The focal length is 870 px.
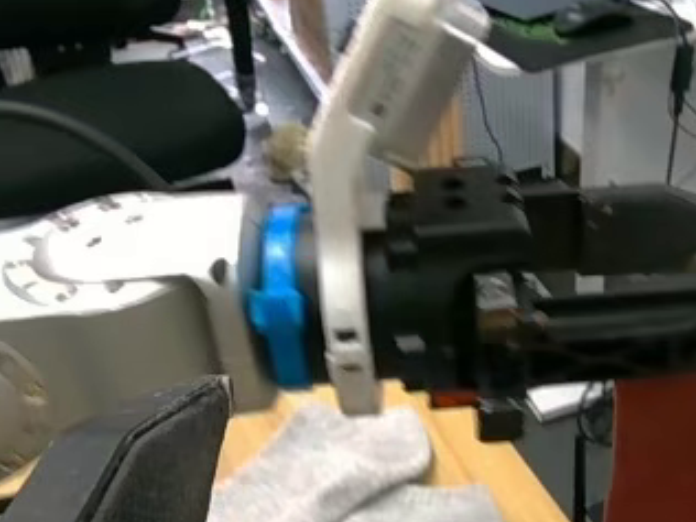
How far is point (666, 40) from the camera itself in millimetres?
1058

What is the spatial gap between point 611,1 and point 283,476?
0.91 m

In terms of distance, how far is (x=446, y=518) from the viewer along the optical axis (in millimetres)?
446

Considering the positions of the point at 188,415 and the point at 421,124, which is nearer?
the point at 188,415

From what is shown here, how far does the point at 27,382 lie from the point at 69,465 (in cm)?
14.3

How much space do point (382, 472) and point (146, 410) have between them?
0.40 metres

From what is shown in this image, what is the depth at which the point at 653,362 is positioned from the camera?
212mm

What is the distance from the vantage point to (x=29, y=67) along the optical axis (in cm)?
169.4

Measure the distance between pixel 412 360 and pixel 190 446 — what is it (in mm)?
130

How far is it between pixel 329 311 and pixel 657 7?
1082 millimetres

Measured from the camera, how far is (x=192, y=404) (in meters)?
0.10

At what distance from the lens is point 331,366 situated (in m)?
0.22

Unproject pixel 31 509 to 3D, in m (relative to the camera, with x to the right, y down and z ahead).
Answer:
(-0.026, 0.021, 0.073)

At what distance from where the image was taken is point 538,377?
8.56 inches

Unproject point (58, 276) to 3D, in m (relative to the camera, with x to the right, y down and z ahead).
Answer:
(-0.069, 0.004, 0.216)

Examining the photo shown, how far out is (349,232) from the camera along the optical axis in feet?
0.70

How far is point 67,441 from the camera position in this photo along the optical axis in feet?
0.27

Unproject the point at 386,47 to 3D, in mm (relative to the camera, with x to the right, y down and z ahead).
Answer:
(9, -48, 195)

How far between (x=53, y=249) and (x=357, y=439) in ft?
1.03

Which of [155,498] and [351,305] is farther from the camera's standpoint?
[351,305]

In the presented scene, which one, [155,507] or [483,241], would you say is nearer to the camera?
[155,507]
